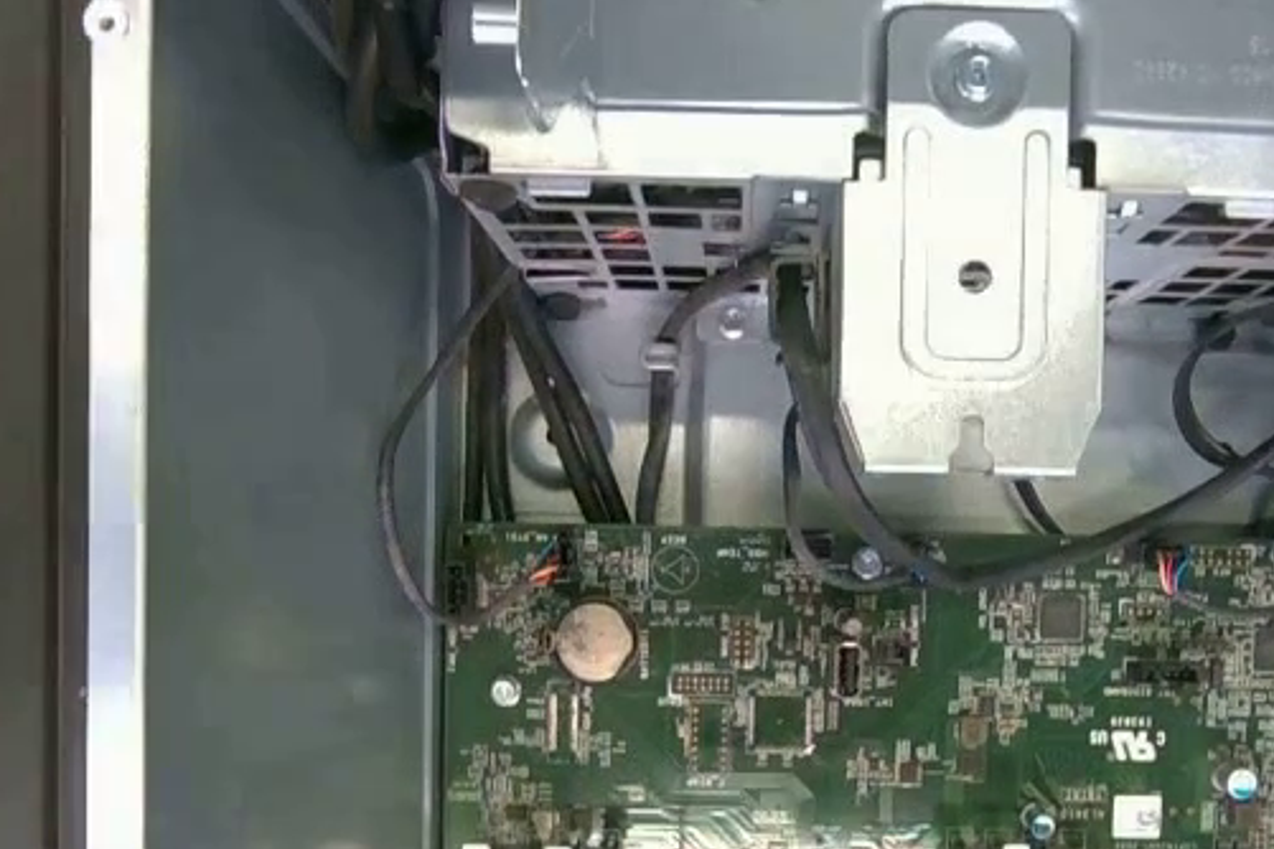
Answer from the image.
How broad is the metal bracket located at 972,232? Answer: 48 mm.
